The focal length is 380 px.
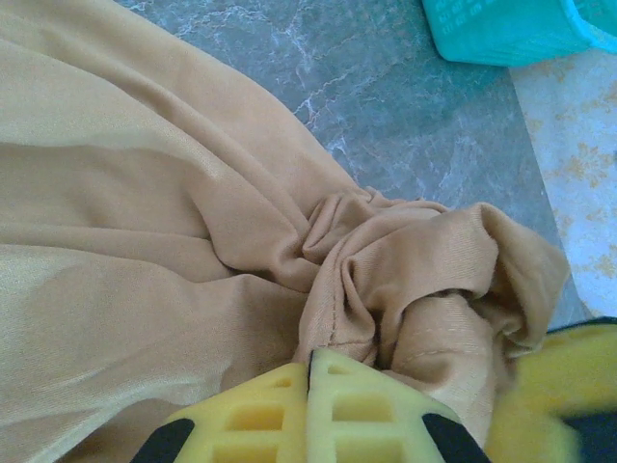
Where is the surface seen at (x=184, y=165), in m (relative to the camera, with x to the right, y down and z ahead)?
(-0.042, -0.024, 0.134)

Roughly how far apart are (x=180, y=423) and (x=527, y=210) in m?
0.451

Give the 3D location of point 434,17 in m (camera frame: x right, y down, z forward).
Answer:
(0.113, -0.186, 0.326)

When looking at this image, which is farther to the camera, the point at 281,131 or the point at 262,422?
the point at 281,131

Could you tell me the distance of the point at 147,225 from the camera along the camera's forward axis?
0.447 feet

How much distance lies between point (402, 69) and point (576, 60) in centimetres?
31.0

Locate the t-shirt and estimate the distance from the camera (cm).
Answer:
(173, 221), 14.1 cm

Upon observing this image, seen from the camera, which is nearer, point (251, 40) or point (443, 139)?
point (251, 40)

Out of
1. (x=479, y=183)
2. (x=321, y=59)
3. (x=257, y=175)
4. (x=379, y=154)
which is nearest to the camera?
(x=257, y=175)

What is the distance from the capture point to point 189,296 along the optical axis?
124mm

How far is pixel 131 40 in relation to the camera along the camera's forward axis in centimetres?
15.3

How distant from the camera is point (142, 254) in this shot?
0.423 ft

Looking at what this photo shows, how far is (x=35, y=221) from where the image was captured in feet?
0.395

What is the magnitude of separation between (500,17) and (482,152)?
123 mm

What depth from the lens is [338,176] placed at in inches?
7.22

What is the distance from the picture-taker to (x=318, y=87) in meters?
0.233

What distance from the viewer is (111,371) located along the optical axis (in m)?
0.103

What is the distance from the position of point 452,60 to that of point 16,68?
0.338 meters
